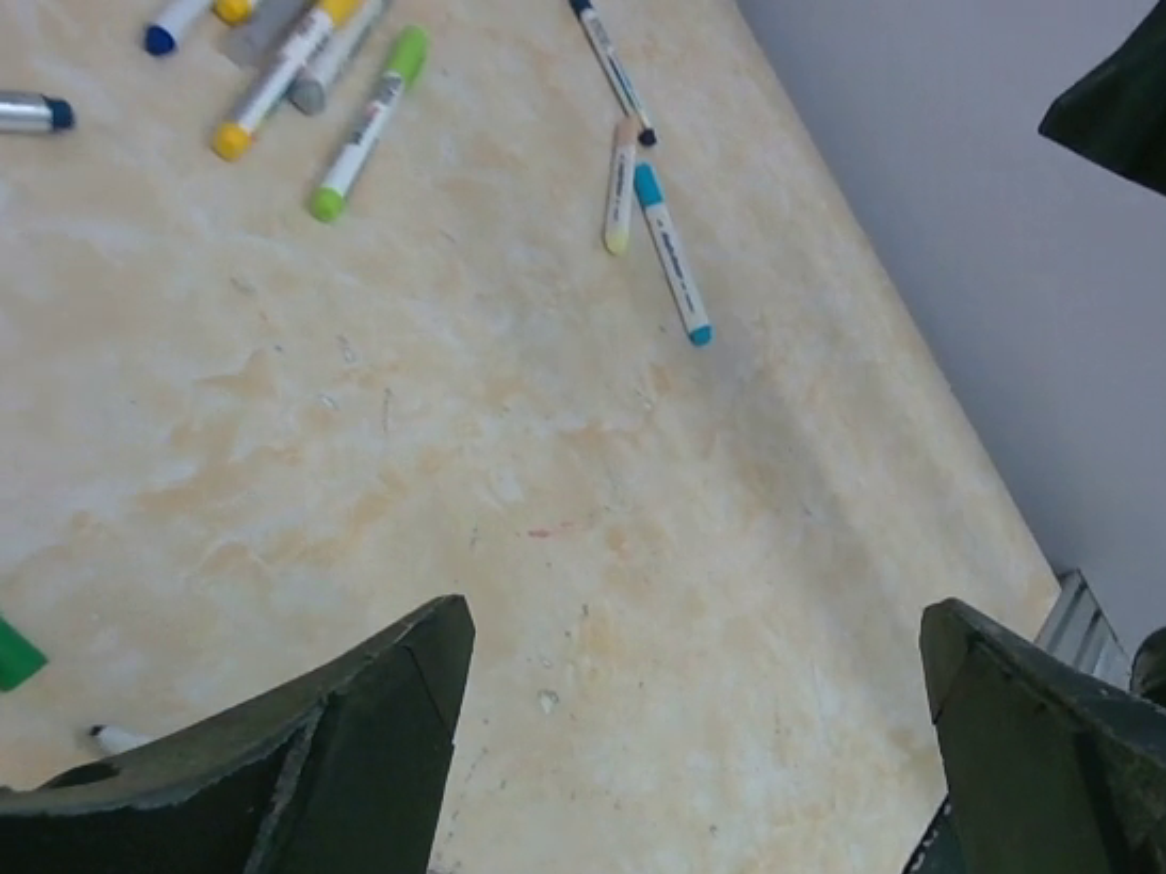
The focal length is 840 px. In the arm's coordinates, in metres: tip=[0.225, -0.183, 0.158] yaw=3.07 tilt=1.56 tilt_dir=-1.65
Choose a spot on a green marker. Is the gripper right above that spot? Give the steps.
Green marker: pixel (410, 47)
Spot straight below the gripper: (360, 823)
Gap right in the picture ≈ -0.083 m, ignoring height (the point only appears right of the landing spot because of the viewpoint)
Gap up in the picture ≈ 0.327 m
Picture right, in the arm's axes = (cos(yaw), sin(yaw)) = (cos(3.07), sin(3.07)) = (-0.997, 0.072)
Picture up, in the arm's axes = (-sin(yaw), cos(yaw)) = (-0.072, -0.997)
Move = gap right × picture right + gap up × picture up = -0.083 × (-0.997, 0.072) + 0.327 × (-0.072, -0.997) = (0.059, -0.332) m
Goal = tip + move = (0.225, -0.183) + (0.059, -0.332) = (0.284, -0.515) m
Distance to move = √(0.059² + (-0.332)²) = 0.337 m
Lined up (within 0.02 m)? 0.337 ≥ 0.02, so no
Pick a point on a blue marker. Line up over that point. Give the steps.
Blue marker: pixel (646, 182)
Spot straight below the gripper: (360, 823)
Gap right in the picture ≈ 0.060 m
Gap up in the picture ≈ 0.386 m
Picture right, in the arm's axes = (cos(yaw), sin(yaw)) = (cos(3.07), sin(3.07)) = (-0.997, 0.072)
Picture up, in the arm's axes = (-sin(yaw), cos(yaw)) = (-0.072, -0.997)
Move = gap right × picture right + gap up × picture up = 0.060 × (-0.997, 0.072) + 0.386 × (-0.072, -0.997) = (-0.088, -0.381) m
Goal = tip + move = (0.225, -0.183) + (-0.088, -0.381) = (0.137, -0.564) m
Distance to move = √((-0.088)² + (-0.381)²) = 0.391 m
Lined up before moving (within 0.02 m)? 0.391 ≥ 0.02, so no
